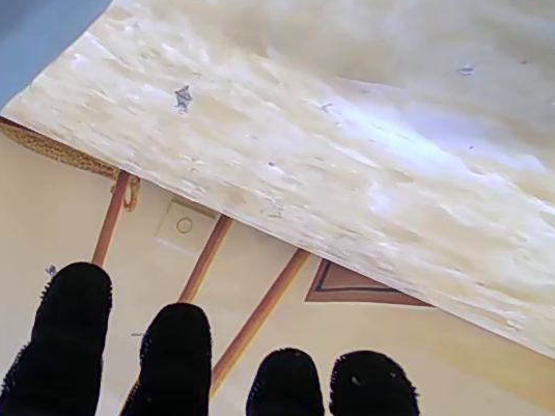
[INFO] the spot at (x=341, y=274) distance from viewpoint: 48.7 centimetres
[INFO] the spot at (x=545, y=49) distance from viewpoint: 14.5 centimetres
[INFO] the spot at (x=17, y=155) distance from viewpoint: 51.8 centimetres
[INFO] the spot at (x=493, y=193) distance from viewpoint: 23.1 centimetres
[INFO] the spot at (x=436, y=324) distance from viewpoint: 48.0 centimetres
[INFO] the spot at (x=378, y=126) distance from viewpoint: 21.3 centimetres
